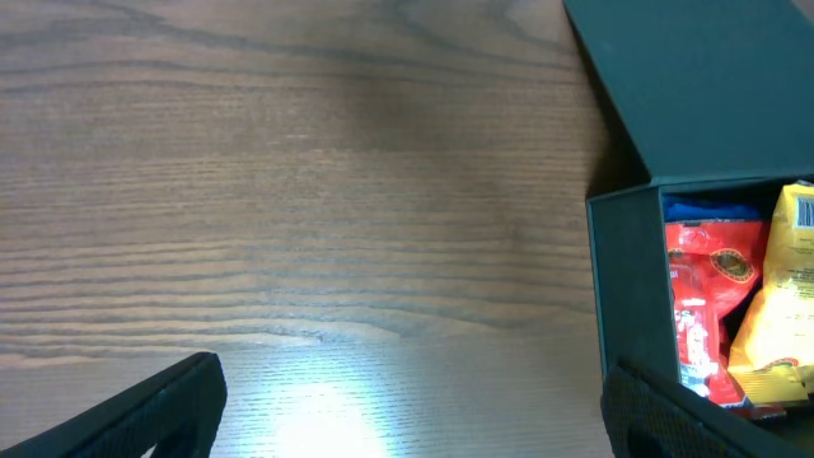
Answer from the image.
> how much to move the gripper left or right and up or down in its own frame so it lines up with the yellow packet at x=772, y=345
right: 25.4 cm / down: 12.6 cm
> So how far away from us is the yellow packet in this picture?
about 28.6 cm
